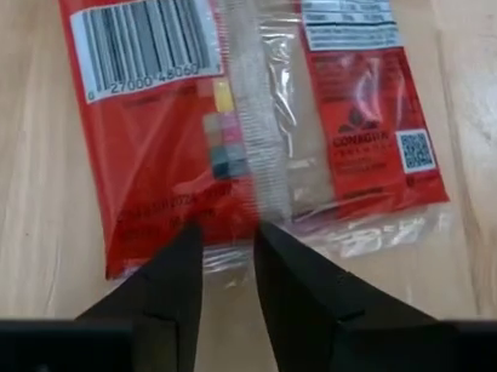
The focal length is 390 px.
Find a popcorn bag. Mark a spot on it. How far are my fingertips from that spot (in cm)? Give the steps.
Where the fingertips would meet: pixel (229, 247), depth ≈ 11.0 cm
Popcorn bag: pixel (247, 101), depth ≈ 10.8 cm
Ahead = object depth − fingertip depth = 10.8 − 11.0 = -0.2 cm
Right of the fingertips ≈ 0.5 cm
Down from the fingertips ≈ -4.0 cm
Distance = √(ahead² + right² + down²) = √((-0.2)² + 0.5² + (-4.0)²) = 4.0 cm
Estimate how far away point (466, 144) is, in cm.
12.8
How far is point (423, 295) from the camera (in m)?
0.112
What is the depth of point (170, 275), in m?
0.074
